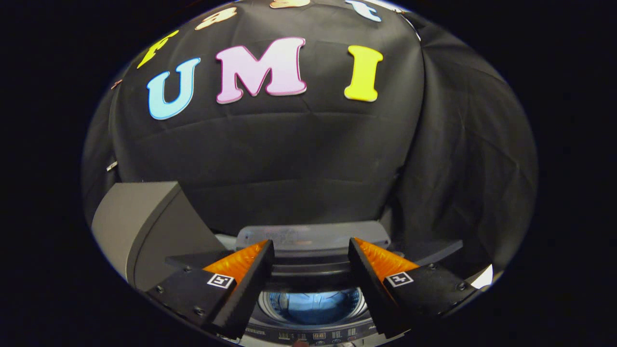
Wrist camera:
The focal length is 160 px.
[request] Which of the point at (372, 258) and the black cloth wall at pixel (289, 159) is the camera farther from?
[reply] black cloth wall at pixel (289, 159)
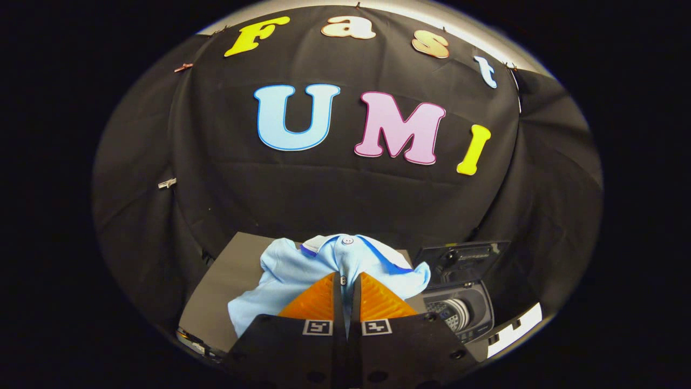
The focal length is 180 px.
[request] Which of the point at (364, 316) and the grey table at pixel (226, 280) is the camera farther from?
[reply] grey table at pixel (226, 280)
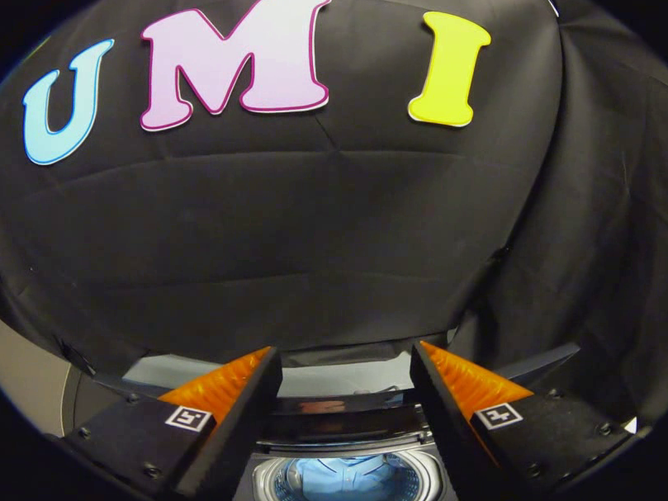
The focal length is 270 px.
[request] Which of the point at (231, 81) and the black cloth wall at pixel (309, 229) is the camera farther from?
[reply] black cloth wall at pixel (309, 229)
